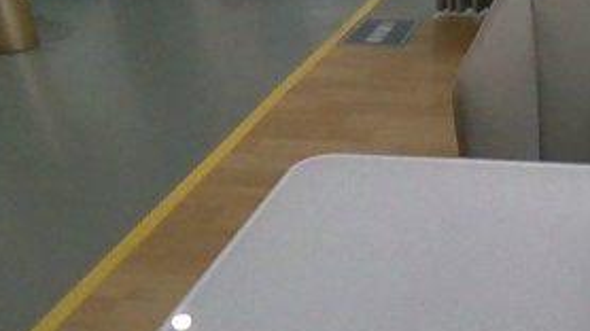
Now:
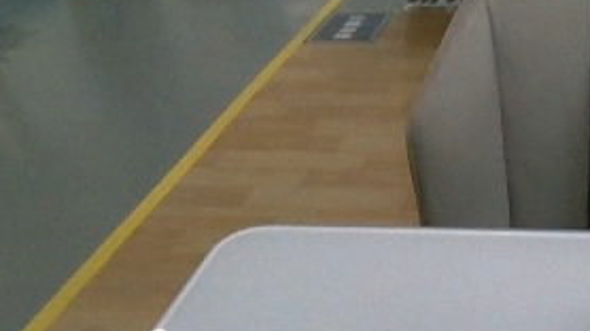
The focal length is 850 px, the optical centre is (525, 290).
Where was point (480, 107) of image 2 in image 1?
[520, 66]
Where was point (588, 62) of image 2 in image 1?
out of view
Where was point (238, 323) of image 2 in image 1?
[314, 223]
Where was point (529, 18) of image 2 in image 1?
out of view
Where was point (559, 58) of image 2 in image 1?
out of view
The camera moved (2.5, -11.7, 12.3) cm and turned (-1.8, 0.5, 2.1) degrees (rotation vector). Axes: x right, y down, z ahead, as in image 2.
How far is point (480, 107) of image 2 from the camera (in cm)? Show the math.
In image 1: (520, 66)
Lens distortion: small
Corrected for the turn = (520, 66) rotated by (1.8, -0.5, -2.1) degrees = (504, 38)
Shift in y = 38 − 107 = -69 px
Pixels from centre = 38 − 290 = -252 px
Depth = (focal length × move down − pixels from centre × move ahead) / shift = (850 × (-11.7) − (-252) × 12.3) / (-69) = (-9945 − (-3099.6)) / (-69) = -6845.4 / (-69) = 99.2 cm
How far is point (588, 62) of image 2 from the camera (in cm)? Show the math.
In image 1: out of view, so can't triangulate
Depth ≈ 101.5 cm
